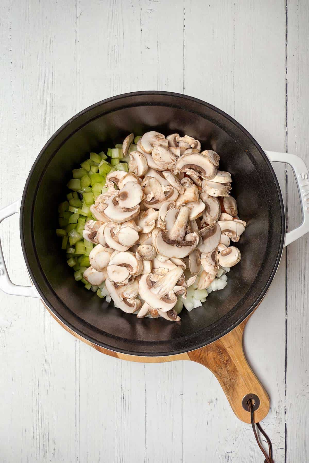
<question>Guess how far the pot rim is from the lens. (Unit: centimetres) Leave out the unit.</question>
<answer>40.4</answer>
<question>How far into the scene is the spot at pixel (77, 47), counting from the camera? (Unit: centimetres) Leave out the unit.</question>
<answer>51.3</answer>
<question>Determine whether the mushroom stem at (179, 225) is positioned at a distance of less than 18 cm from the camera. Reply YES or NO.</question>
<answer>NO</answer>
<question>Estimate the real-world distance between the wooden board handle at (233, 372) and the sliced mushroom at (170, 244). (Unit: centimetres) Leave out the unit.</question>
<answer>17.2</answer>
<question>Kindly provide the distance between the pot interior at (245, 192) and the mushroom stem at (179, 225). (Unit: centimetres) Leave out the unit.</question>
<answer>8.8</answer>
